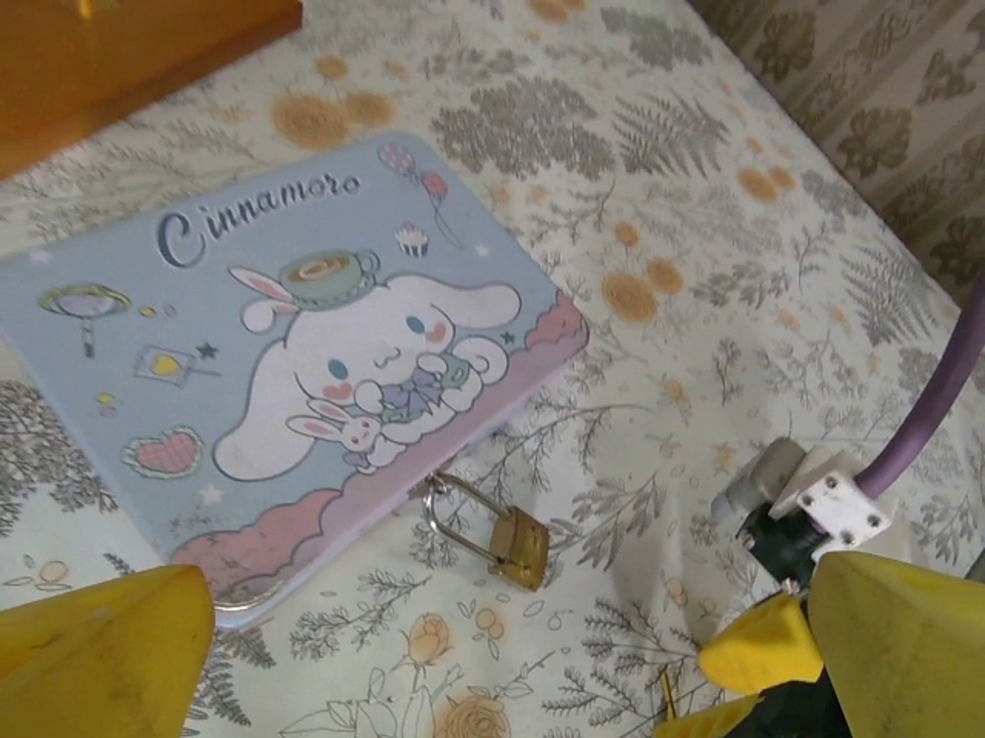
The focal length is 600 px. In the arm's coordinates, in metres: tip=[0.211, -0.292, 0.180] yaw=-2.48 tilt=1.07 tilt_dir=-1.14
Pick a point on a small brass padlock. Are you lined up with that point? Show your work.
Small brass padlock: pixel (514, 554)
Going straight down, the gripper lands at: (340, 684)
Gap right in the image ≈ 0.061 m
Gap up in the image ≈ 0.049 m
Image right, in the arm's axes = (cos(yaw), sin(yaw)) = (cos(-2.48), sin(-2.48)) = (-0.789, -0.614)
Image up, in the arm's axes = (-sin(yaw), cos(yaw)) = (0.614, -0.789)
Move = gap right * image right + gap up * image up = 0.061 * (-0.789, -0.614) + 0.049 * (0.614, -0.789) = (-0.018, -0.076) m
Target = tip + move = (0.211, -0.292) + (-0.018, -0.076) = (0.193, -0.368) m
Length of the move = sqrt((-0.018)^2 + (-0.076)^2) = 0.078 m
Lined up (within 0.02 m)? 0.078 >= 0.02, so no
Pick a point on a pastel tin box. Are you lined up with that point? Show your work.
Pastel tin box: pixel (296, 337)
Going straight down, the gripper lands at: (340, 684)
Gap right in the image ≈ -0.040 m
Gap up in the image ≈ 0.097 m
Image right, in the arm's axes = (cos(yaw), sin(yaw)) = (cos(-2.48), sin(-2.48)) = (-0.789, -0.614)
Image up, in the arm's axes = (-sin(yaw), cos(yaw)) = (0.614, -0.789)
Move = gap right * image right + gap up * image up = -0.040 * (-0.789, -0.614) + 0.097 * (0.614, -0.789) = (0.091, -0.052) m
Target = tip + move = (0.211, -0.292) + (0.091, -0.052) = (0.302, -0.344) m
Length of the move = sqrt(0.091^2 + (-0.052)^2) = 0.105 m
Lined up (within 0.02 m)? 0.105 >= 0.02, so no
